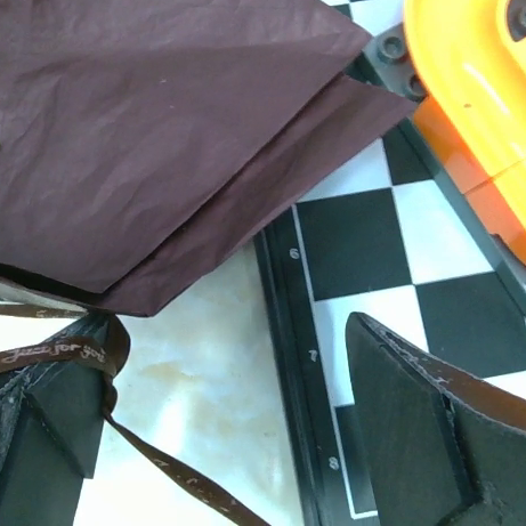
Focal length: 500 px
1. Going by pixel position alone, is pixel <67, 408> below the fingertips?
Yes.
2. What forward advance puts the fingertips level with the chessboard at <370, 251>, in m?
0.031 m forward.
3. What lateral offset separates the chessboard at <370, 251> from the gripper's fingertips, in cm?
I'd say 4.9 cm to the right.
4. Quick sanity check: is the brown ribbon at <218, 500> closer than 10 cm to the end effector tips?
yes
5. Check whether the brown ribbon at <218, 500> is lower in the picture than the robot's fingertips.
Yes.
